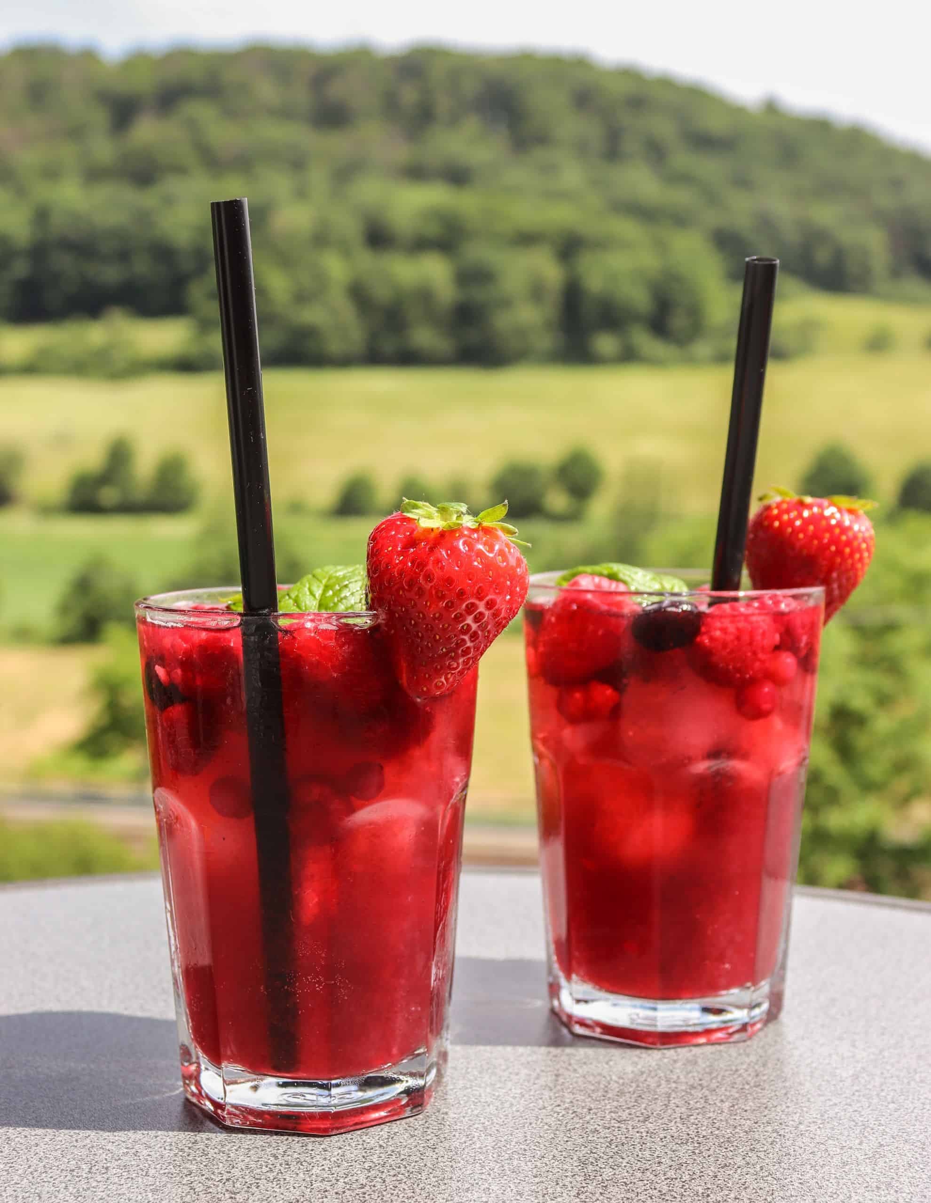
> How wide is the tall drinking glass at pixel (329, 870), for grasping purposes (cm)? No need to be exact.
8 cm
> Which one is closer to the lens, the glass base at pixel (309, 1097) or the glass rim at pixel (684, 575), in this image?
The glass base
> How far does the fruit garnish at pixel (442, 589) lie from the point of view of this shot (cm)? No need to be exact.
45 cm
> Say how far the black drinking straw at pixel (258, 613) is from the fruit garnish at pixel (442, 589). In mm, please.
51 mm
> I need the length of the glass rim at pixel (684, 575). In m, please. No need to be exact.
0.09 m
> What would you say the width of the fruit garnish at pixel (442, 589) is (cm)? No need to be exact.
4 cm
